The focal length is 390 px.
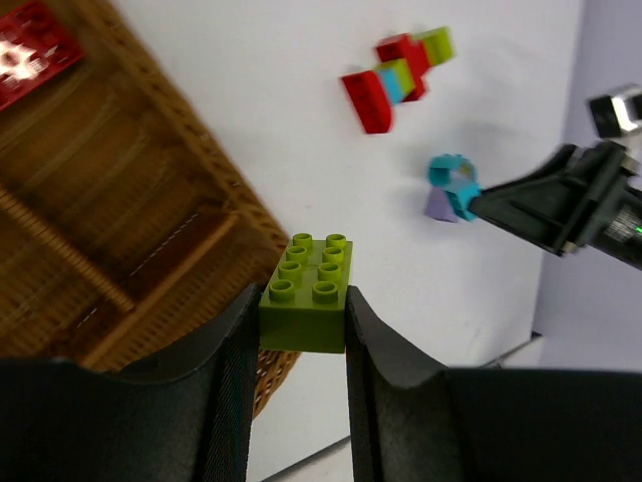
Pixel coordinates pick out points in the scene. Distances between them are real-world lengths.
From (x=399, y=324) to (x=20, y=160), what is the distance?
419 mm

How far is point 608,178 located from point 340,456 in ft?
1.32

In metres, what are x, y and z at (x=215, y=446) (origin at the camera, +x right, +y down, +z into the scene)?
(-0.020, 0.039, 0.076)

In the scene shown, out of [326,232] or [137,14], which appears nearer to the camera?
[137,14]

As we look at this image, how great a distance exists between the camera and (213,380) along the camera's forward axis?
0.07m

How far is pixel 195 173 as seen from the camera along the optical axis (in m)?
0.27

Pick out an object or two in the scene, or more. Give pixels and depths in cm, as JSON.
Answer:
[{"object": "lime-green eight-stud plastic brick", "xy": [308, 291], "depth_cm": 14.3}, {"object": "red brick", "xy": [30, 51], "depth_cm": 20.6}]

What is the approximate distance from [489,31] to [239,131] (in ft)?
1.32

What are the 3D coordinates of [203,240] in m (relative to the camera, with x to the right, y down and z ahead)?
(-0.075, -0.002, 0.252)

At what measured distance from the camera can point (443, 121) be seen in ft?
1.60

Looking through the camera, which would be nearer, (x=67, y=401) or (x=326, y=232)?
(x=67, y=401)

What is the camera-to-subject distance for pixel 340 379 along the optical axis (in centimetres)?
44.8

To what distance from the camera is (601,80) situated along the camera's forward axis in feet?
2.30

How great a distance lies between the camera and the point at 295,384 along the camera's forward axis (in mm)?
404

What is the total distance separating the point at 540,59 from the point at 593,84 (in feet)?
0.57

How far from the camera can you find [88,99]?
9.52 inches

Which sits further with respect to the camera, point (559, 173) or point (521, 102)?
point (521, 102)

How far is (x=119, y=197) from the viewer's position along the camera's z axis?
263 millimetres
